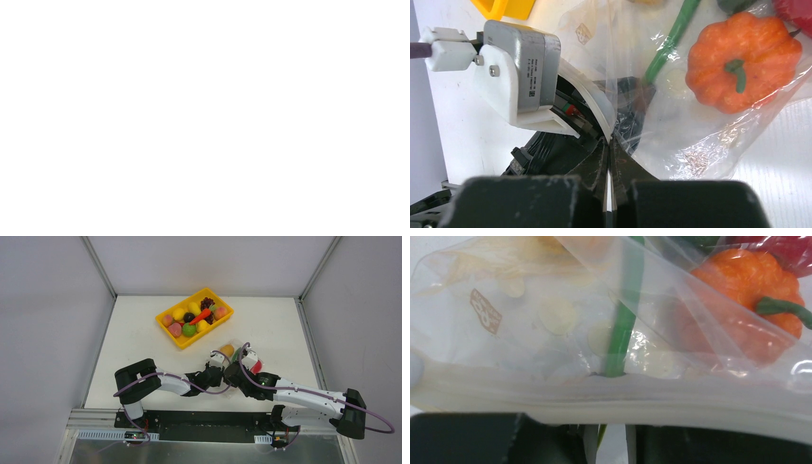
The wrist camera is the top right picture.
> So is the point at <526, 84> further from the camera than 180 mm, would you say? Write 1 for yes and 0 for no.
0
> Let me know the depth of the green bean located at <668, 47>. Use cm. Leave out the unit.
23.4
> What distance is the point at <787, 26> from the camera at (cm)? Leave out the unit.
16.7
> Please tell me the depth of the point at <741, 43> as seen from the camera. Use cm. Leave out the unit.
17.2
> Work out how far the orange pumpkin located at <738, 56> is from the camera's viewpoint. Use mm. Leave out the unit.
176
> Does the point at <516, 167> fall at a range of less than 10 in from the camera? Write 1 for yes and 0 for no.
1
